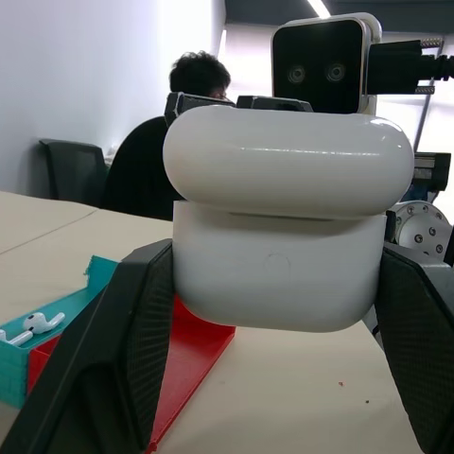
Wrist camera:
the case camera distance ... 8.4 centimetres
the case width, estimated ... 4.9 centimetres
